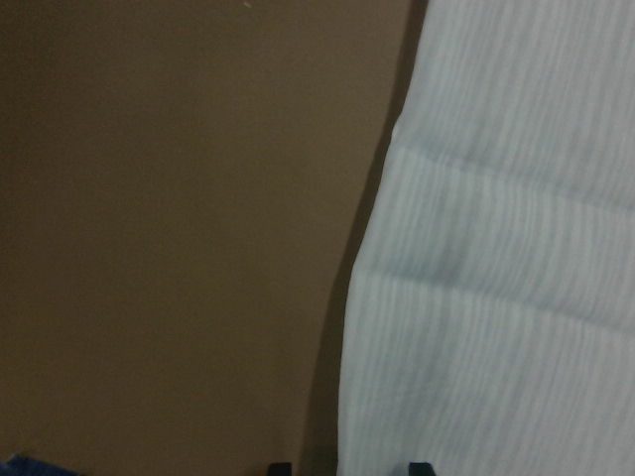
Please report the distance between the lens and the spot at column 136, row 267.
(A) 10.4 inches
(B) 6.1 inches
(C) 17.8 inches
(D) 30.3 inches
B
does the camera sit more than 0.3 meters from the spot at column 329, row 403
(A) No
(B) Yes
A
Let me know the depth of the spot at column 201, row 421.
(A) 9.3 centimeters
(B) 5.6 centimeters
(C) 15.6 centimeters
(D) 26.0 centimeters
C
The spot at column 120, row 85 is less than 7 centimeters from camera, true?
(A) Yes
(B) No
B
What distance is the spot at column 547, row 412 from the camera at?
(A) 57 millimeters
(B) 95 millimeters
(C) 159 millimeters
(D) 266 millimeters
C
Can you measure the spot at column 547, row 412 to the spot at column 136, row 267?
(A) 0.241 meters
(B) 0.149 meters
B
